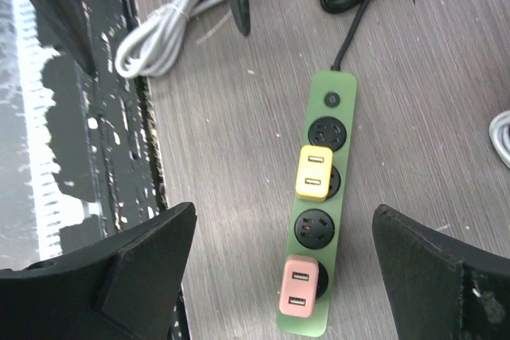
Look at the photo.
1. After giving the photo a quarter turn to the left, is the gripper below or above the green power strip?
below
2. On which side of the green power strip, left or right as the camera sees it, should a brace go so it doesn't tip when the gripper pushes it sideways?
right
